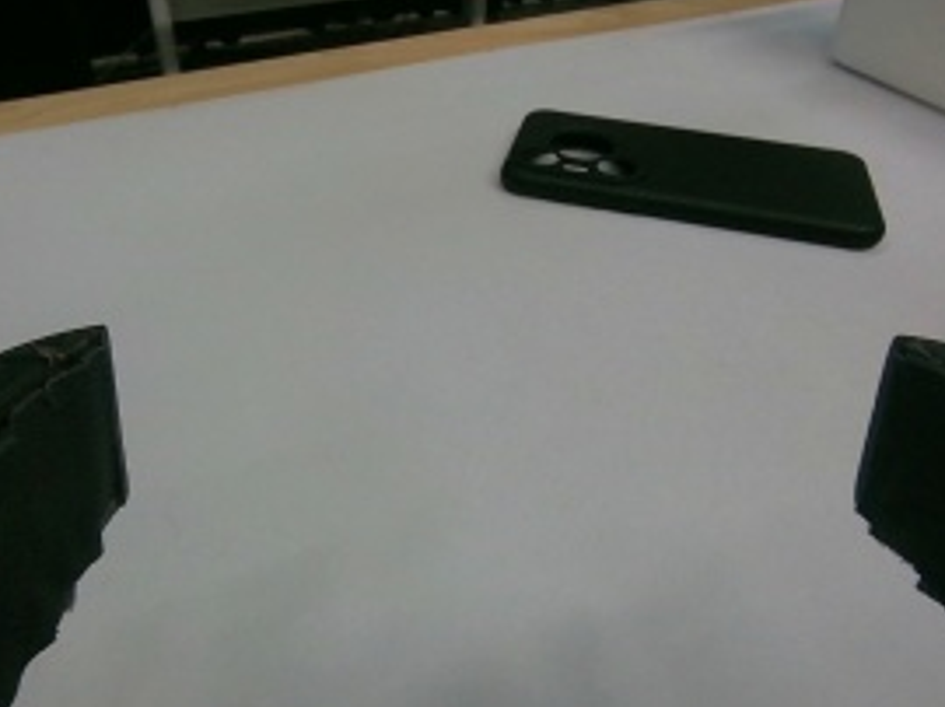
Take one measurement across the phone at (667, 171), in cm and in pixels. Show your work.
Actual span ≈ 16.0 cm
Edge pixels: (513, 146), (876, 205)
Span in pixels = √((876 - 513)² + (205 - 146)²) = 368 px
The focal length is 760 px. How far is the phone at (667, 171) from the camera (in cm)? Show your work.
Distance from the camera = focal length · actual span / span in pixels = 760 · 16.0 / 368 = 33.0 cm
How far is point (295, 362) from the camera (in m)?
0.259
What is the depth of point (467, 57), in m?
0.475
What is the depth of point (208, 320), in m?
0.275
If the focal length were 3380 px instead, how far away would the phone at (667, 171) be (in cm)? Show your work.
Distance from the camera = focal length · actual span / span in pixels = 3380 · 16.0 / 368 = 147.0 cm
